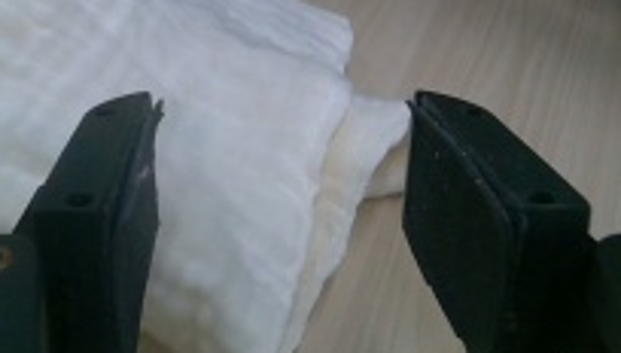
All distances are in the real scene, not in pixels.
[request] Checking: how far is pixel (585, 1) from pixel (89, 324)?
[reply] 296 mm.
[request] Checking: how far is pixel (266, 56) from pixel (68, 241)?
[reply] 115 mm.
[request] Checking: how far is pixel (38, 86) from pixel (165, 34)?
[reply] 38 mm.
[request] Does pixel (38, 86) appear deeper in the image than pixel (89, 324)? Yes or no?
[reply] Yes.
